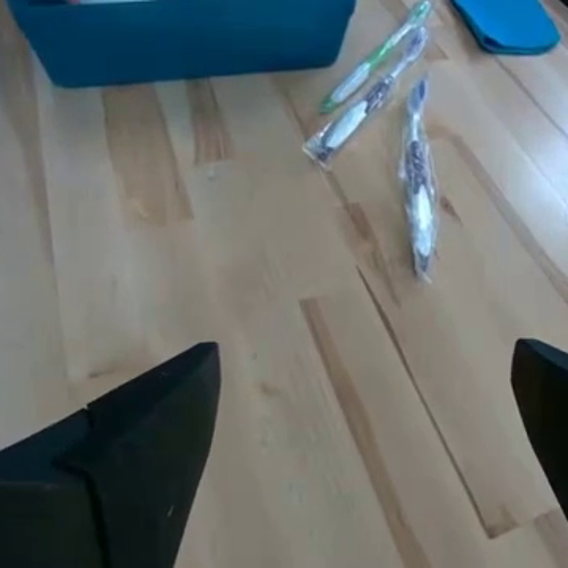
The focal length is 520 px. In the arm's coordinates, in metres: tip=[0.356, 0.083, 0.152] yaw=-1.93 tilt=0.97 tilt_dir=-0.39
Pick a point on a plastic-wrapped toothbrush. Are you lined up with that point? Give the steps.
Plastic-wrapped toothbrush: at (415, 156)
Spot straight below the gripper: (337, 519)
Gap right in the image ≈ 0.060 m
Gap up in the image ≈ 0.247 m
Image right, in the arm's axes = (cos(yaw), sin(yaw)) = (cos(-1.93), sin(-1.93)) = (-0.352, -0.936)
Image up, in the arm's axes = (-sin(yaw), cos(yaw)) = (0.936, -0.352)
Move = gap right × image right + gap up × image up = 0.060 × (-0.352, -0.936) + 0.247 × (0.936, -0.352) = (0.210, -0.143) m
Target = tip + move = (0.356, 0.083) + (0.210, -0.143) = (0.566, -0.060) m
Distance to move = √(0.210² + (-0.143)²) = 0.254 m
Lined up (within 0.02 m)? 0.254 ≥ 0.02, so no
